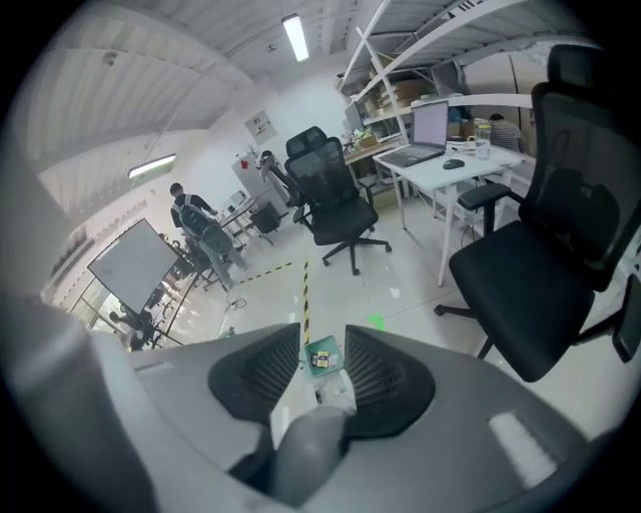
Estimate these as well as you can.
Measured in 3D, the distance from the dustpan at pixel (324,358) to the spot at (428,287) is 0.87m.
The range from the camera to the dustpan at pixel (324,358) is 0.89m.
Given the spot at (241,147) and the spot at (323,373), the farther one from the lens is the spot at (241,147).
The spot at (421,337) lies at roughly 0.74m from the camera.
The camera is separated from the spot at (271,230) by 3.07m.
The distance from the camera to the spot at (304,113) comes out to 2.44m.
